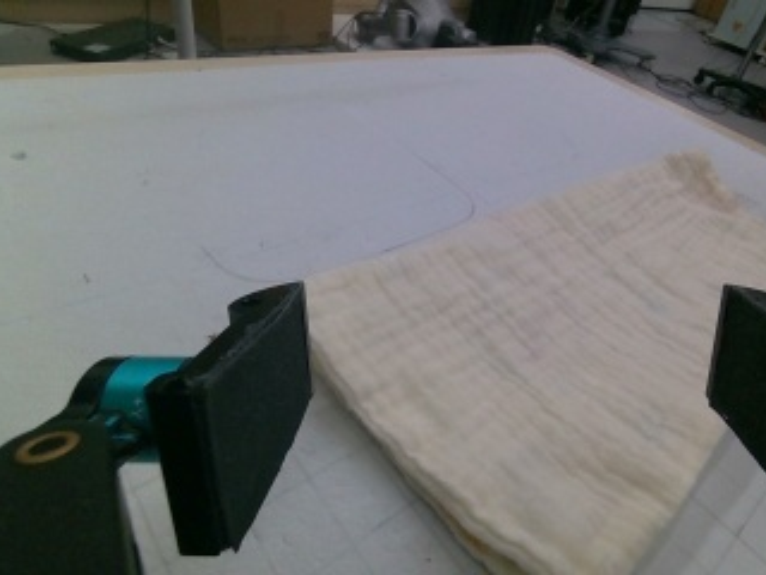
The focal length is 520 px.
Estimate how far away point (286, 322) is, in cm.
8.9
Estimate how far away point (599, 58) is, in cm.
318.2
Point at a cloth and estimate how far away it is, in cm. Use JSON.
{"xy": [513, 341], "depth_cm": 20.8}
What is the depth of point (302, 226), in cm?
24.7
